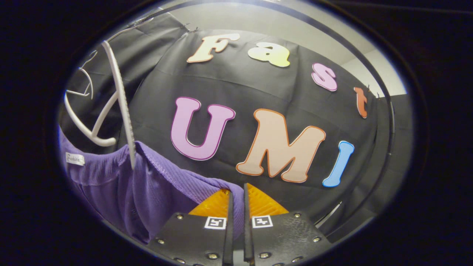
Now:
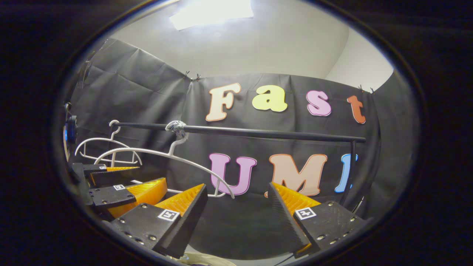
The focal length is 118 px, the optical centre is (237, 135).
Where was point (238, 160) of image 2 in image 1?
[210, 108]
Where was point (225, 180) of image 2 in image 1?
[188, 135]
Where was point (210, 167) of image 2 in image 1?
[173, 115]
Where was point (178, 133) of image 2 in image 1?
moved
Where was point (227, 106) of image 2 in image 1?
[217, 50]
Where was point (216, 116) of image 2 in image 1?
[200, 58]
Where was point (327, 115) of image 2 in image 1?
[332, 90]
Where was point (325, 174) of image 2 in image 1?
[317, 158]
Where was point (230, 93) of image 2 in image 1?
[225, 40]
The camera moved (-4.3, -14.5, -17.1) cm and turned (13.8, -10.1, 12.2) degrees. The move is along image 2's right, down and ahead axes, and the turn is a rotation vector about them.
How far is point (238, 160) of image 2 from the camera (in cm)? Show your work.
In image 1: (210, 108)
Lens distortion: too large to triangulate
Depth by eye ≈ 63.3 cm
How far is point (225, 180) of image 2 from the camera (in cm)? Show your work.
In image 1: (188, 135)
Lens distortion: too large to triangulate
Depth by eye ≈ 61.9 cm
